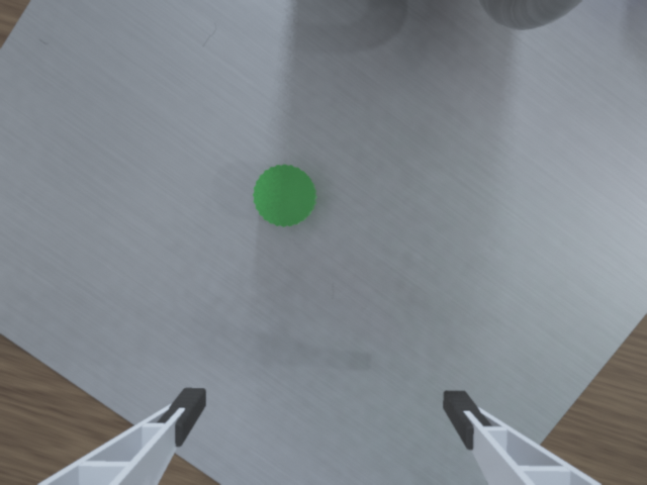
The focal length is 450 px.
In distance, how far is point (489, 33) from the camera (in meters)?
0.17

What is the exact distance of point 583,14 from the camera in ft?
0.55

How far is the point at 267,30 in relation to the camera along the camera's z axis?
0.554 feet

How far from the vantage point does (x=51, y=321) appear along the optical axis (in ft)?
0.59

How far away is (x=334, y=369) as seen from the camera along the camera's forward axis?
180mm

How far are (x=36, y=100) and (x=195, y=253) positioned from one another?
0.08 m

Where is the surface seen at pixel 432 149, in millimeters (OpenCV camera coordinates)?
(42, -36, 172)

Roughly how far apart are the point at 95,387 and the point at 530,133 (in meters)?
0.20

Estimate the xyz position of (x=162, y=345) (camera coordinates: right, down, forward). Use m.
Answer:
(-0.065, 0.041, 0.181)

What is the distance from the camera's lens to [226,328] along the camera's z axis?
0.18 metres

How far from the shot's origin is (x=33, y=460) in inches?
7.37

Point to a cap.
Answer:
(284,195)

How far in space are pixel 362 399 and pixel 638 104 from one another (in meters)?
0.16

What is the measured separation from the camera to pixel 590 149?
17.1 centimetres

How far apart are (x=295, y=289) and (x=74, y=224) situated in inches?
3.59
